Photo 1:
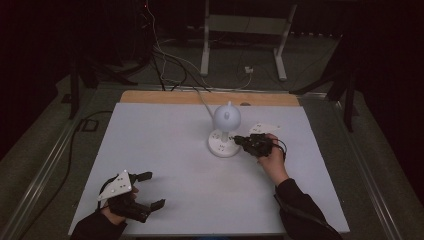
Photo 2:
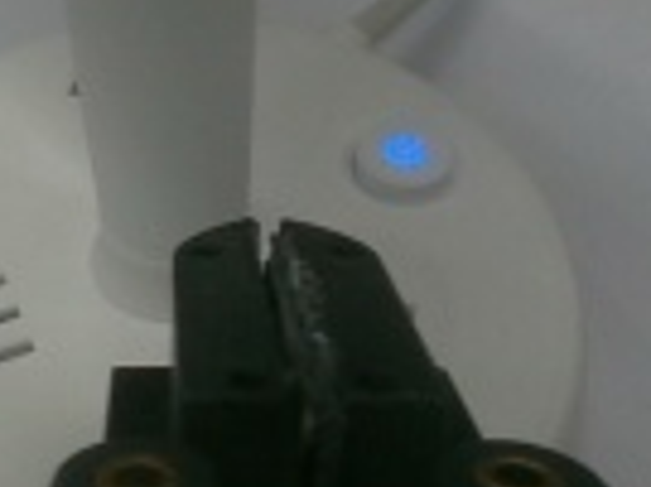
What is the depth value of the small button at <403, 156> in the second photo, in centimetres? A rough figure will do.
It's about 16 centimetres away.

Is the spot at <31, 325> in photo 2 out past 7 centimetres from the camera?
Yes.

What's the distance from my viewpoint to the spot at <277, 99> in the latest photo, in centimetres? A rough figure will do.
I'd estimate 18 centimetres.

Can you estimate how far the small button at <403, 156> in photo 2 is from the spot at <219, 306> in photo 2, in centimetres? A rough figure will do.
Approximately 8 centimetres.

